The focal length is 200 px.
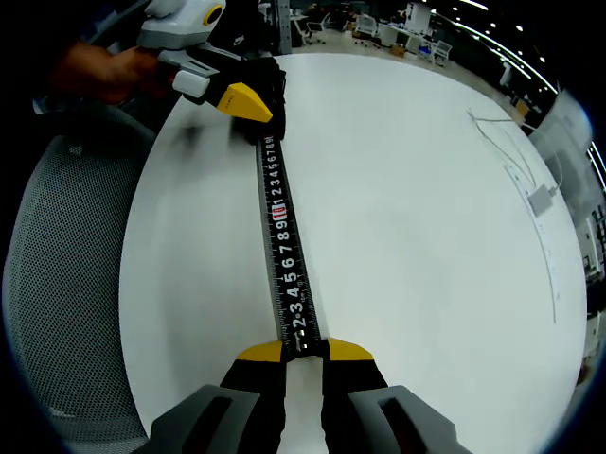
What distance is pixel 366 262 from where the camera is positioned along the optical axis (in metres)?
0.14

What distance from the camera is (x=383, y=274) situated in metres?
0.14

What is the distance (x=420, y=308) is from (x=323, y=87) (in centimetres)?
29.1

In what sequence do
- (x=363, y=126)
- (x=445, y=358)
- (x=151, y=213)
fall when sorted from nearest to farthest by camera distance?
1. (x=445, y=358)
2. (x=151, y=213)
3. (x=363, y=126)

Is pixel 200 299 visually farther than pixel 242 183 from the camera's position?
No

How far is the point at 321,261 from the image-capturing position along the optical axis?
14.0cm

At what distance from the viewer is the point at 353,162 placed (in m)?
0.17

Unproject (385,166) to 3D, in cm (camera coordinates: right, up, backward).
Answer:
(7.5, 6.9, -16.9)

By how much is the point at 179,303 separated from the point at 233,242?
67mm

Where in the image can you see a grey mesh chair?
(66, 312)

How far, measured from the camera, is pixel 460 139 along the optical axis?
190 millimetres

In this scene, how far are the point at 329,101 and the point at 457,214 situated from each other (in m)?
0.20

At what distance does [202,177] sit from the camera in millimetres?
172

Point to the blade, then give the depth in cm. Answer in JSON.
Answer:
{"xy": [283, 251], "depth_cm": 12.6}

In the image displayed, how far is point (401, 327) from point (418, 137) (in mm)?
204

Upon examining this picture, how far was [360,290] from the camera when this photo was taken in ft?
0.43

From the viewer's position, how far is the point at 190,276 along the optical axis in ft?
0.45

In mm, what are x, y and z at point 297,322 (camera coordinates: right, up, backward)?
(-4, -47, -108)

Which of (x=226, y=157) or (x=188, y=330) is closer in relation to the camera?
(x=188, y=330)
